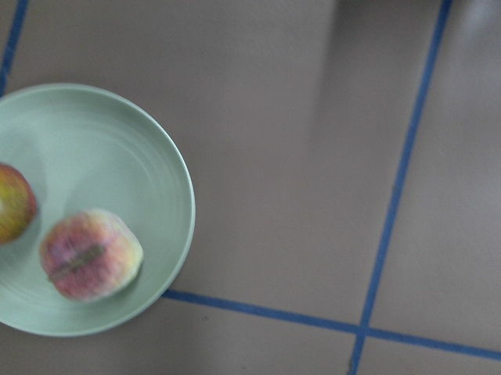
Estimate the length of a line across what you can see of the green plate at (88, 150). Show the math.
Actual size ≈ 21.7 cm
Opposite edges: (97, 88), (97, 331)
Size in the image = 331 − 88 = 243 px
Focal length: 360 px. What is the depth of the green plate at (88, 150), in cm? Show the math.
Depth = focal length × actual size ÷ size in the image = 360 × 21.7 ÷ 243 = 32.1 cm
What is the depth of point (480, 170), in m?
0.374
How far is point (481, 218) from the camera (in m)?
0.375
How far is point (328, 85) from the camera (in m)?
0.362
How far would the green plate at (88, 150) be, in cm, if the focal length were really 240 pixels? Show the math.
Depth = focal length × actual size ÷ size in the image = 240 × 21.7 ÷ 243 = 21.4 cm
